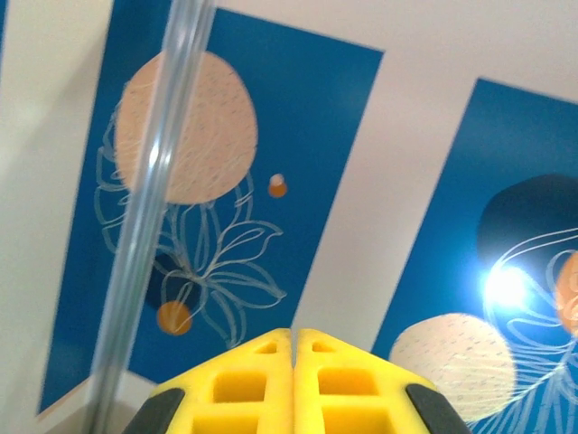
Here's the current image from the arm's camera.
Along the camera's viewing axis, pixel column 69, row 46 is 353 millimetres out.
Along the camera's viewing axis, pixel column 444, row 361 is 507 millimetres out.
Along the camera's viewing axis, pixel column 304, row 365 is 76 millimetres out.
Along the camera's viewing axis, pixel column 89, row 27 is 368 millimetres out.
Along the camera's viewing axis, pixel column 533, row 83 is 440 millimetres out.
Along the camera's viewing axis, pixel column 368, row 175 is 496 millimetres out.
